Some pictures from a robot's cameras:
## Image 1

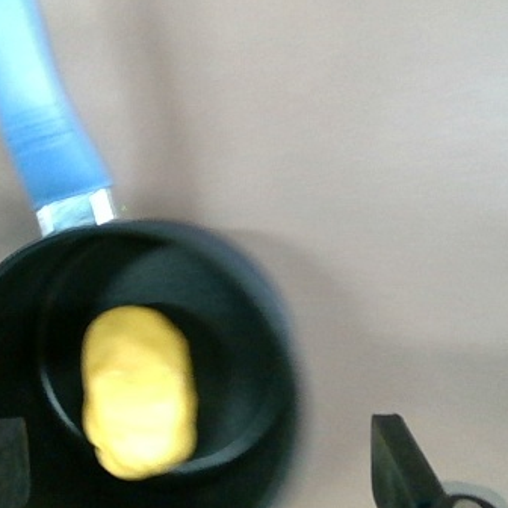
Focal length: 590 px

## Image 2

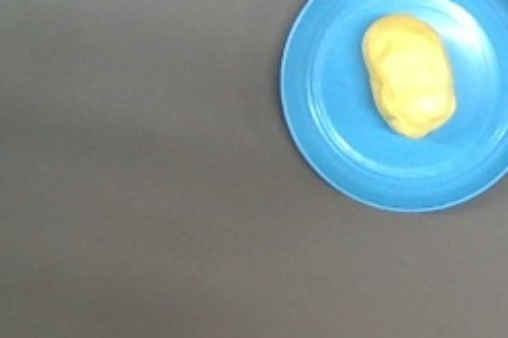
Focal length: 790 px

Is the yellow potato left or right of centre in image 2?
right

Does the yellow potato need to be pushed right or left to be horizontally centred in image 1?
right

